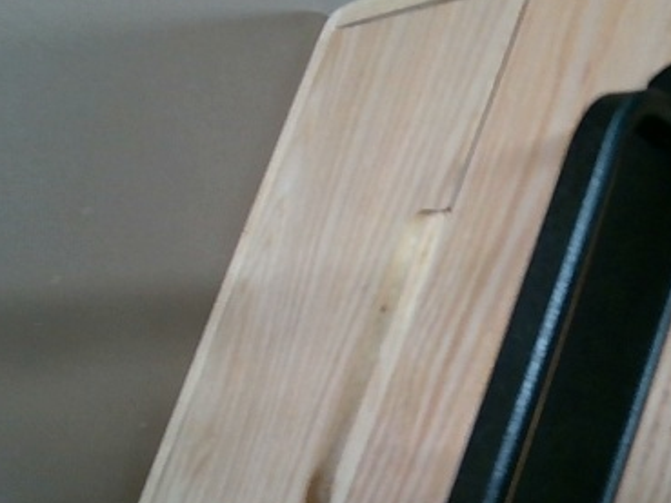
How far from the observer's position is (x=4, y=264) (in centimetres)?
32.5

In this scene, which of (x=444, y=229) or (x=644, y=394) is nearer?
(x=644, y=394)

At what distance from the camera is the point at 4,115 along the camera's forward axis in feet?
1.048

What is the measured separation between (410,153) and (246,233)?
123mm

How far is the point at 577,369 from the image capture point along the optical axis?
0.153m

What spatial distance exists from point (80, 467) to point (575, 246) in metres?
0.287

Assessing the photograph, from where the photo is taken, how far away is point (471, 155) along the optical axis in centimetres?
25.2

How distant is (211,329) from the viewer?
369mm

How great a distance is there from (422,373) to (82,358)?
0.185 meters

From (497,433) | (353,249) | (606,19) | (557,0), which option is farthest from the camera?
(353,249)

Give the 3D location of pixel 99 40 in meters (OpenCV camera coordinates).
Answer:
(-0.104, -0.093, 0.335)

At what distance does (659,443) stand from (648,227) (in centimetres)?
5.2

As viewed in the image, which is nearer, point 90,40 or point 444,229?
point 444,229

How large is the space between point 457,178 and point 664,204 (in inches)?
3.82

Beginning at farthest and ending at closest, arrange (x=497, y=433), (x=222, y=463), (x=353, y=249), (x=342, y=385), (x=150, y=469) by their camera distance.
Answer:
(x=150, y=469) → (x=222, y=463) → (x=353, y=249) → (x=342, y=385) → (x=497, y=433)

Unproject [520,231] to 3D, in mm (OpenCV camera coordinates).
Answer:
(59, -6, 220)

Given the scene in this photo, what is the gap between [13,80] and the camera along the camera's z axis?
0.320m

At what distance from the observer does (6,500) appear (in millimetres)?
335

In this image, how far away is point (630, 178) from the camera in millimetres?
160

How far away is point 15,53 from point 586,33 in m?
0.234

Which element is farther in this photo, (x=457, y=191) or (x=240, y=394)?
(x=240, y=394)

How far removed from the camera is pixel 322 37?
0.387 meters

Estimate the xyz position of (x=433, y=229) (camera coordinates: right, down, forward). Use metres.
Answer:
(0.036, -0.008, 0.255)
